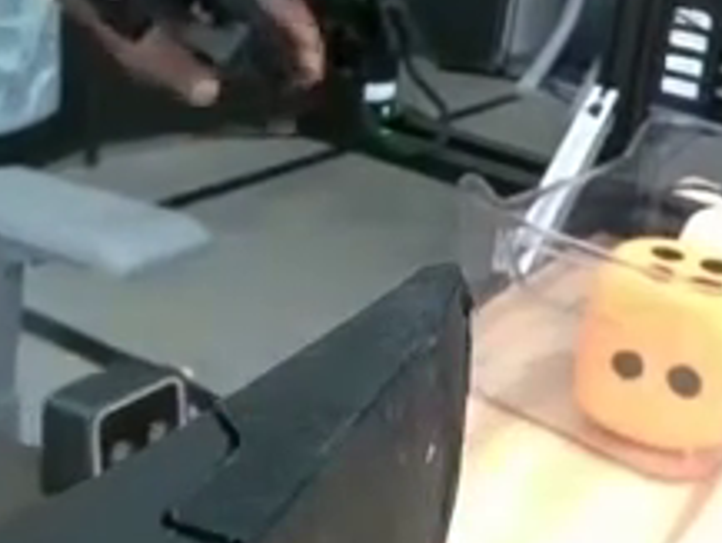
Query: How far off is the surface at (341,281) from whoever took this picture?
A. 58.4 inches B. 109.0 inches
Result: B. 109.0 inches
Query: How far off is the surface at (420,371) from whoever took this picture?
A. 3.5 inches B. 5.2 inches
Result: A. 3.5 inches
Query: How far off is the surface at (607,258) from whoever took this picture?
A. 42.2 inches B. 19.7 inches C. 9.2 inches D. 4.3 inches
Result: B. 19.7 inches
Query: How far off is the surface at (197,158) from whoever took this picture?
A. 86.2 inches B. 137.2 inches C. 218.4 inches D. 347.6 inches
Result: B. 137.2 inches
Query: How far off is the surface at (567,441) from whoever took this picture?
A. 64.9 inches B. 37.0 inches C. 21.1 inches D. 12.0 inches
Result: C. 21.1 inches
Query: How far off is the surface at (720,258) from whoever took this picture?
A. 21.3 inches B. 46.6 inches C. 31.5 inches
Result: A. 21.3 inches
